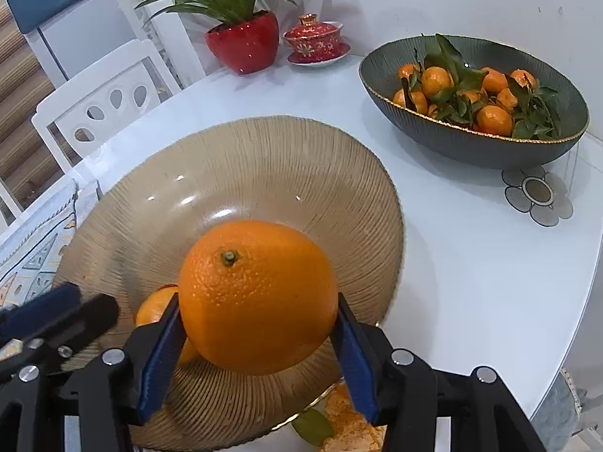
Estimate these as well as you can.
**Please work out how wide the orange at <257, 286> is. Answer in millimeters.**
52

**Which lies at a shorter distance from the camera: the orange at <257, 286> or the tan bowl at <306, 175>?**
orange

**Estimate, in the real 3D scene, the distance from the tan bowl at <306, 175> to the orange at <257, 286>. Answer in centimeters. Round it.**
18

